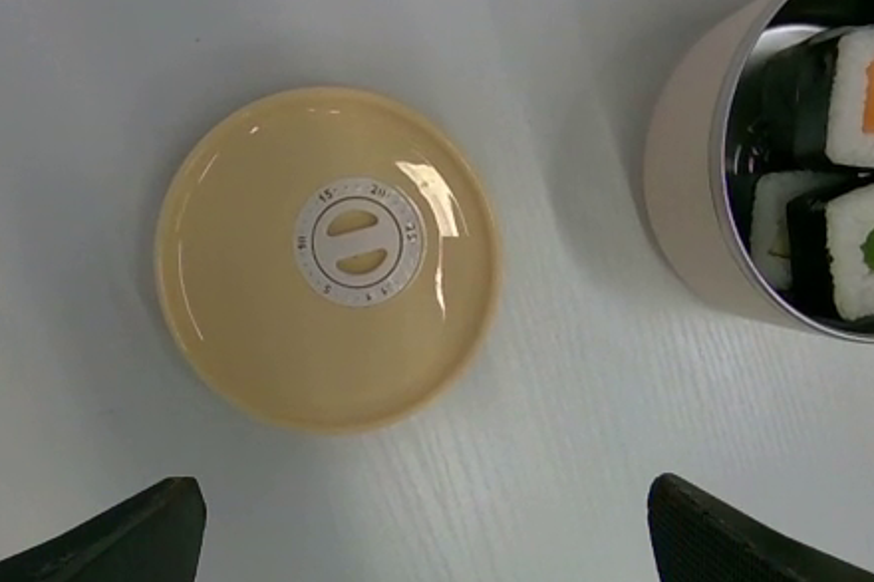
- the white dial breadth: 0.042 m
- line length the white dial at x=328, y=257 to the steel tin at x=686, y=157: 0.119 m
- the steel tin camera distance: 0.239 m
